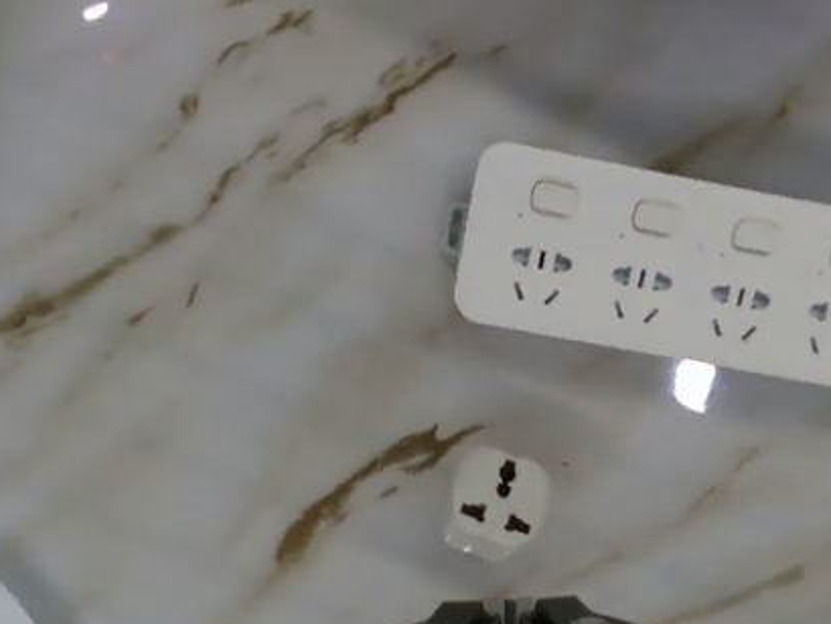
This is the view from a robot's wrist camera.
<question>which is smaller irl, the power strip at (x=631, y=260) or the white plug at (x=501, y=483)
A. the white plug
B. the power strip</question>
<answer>A</answer>
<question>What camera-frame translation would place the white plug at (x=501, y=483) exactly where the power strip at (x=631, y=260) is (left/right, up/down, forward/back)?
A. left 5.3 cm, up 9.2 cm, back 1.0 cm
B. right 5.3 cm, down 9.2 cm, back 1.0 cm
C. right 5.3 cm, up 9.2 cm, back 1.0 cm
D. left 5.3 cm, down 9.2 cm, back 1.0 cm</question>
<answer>C</answer>
